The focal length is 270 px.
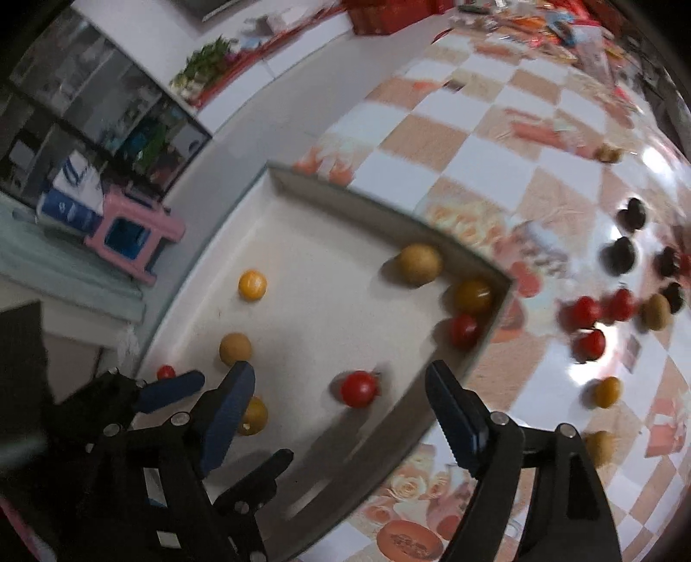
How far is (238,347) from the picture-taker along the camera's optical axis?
6.81 inches

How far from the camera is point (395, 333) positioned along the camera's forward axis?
165 millimetres

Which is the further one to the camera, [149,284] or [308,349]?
[149,284]

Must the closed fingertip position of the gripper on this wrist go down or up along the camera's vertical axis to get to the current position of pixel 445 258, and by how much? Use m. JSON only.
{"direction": "up", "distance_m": 0.060}

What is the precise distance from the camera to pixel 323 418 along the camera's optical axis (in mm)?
162

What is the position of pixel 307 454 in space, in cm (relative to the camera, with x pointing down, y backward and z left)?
(10.8, -15.7, 2.2)

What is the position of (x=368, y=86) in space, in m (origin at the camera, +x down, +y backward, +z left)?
(-1.079, -1.054, -0.152)

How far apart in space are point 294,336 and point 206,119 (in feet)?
5.367

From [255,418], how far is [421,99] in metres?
0.327

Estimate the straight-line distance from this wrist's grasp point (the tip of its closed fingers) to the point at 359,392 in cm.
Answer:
2.5

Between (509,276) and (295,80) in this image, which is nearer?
(509,276)

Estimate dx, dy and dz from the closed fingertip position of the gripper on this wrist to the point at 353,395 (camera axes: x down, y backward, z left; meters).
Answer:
(0.021, -0.015, -0.007)

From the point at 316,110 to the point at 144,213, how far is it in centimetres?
99.1

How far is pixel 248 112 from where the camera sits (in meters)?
1.303

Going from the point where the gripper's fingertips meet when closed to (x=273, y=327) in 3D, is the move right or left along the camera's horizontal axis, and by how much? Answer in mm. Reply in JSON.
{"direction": "left", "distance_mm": 50}

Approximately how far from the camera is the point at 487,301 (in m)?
0.135

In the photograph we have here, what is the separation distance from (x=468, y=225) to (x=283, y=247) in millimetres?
144

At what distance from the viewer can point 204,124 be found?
1.186 metres

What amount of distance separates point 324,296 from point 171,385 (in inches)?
4.93

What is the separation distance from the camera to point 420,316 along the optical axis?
163 mm

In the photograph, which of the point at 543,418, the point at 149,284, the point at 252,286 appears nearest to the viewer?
the point at 543,418

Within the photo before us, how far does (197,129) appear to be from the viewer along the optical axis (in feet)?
3.910

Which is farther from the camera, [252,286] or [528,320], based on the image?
[252,286]

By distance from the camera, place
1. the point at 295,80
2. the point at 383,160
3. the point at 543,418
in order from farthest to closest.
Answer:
the point at 295,80 → the point at 383,160 → the point at 543,418

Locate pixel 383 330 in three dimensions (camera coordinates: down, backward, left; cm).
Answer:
(2.3, -16.8, -2.8)

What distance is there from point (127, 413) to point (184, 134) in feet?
5.431

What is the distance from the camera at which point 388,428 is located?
149mm
